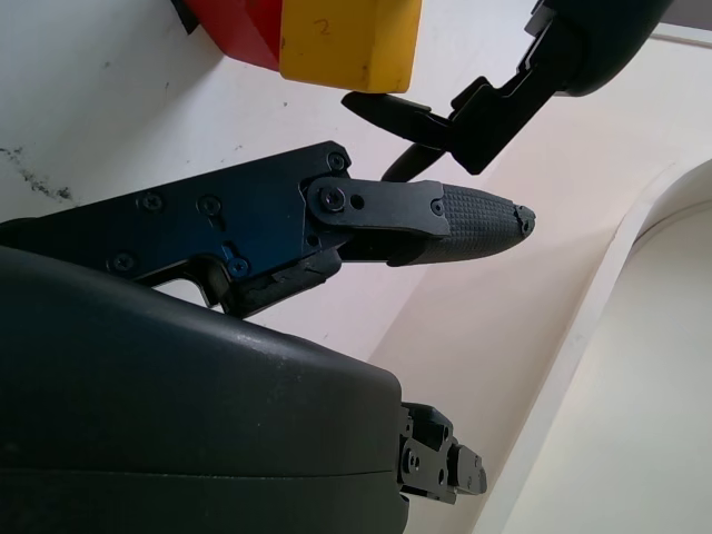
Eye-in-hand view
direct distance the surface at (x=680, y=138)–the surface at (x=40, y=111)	122 cm.
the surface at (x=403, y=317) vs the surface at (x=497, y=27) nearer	The surface at (x=497, y=27).
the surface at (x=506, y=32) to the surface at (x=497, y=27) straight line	5 cm.
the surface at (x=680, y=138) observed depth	100 cm.
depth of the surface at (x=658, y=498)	69 cm.
